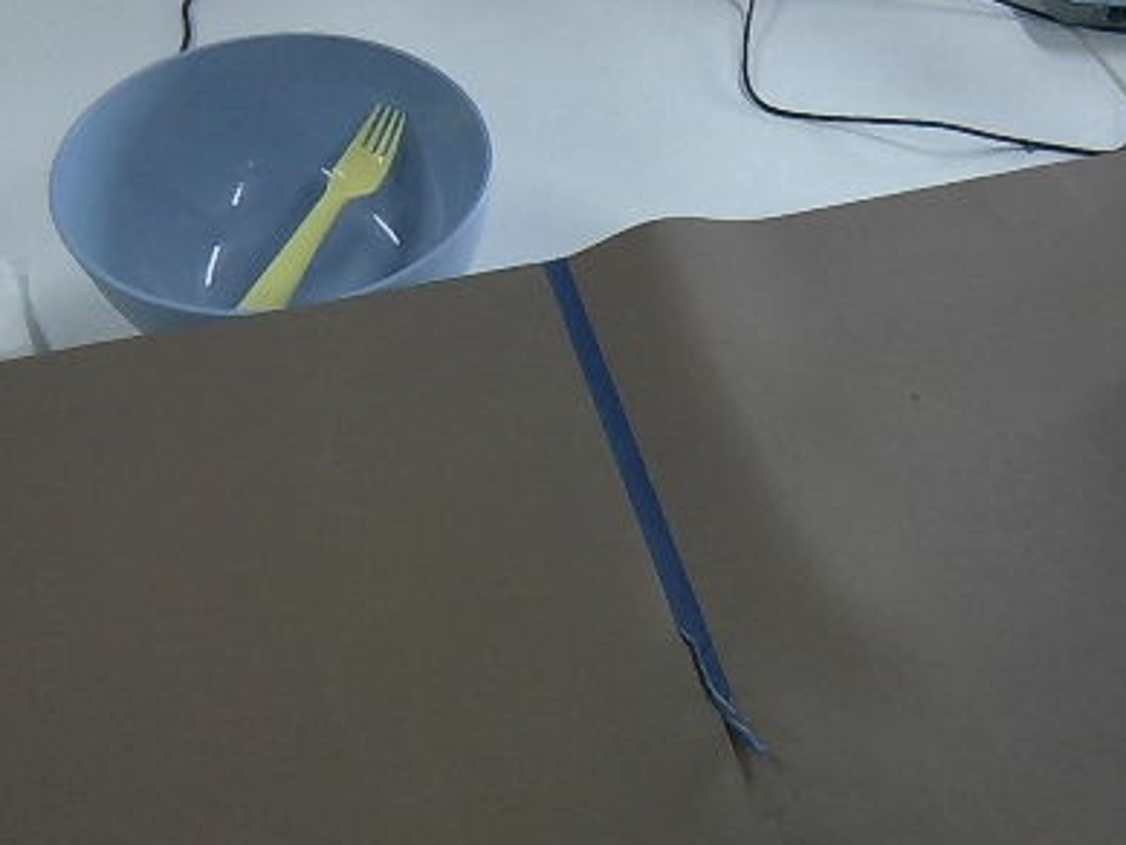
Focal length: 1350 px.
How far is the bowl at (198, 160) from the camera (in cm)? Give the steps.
True size ≈ 19.3 cm
Opposite edges: (50, 208), (487, 137)
Size in pixels = √((487 - 50)² + (208 - 137)²) = 443 px
Distance from the camera = focal length × true size / size in pixels = 1350 × 19.3 / 443 = 58.8 cm
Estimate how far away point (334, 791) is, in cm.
43.0
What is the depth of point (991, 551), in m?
0.497
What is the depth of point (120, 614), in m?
0.463
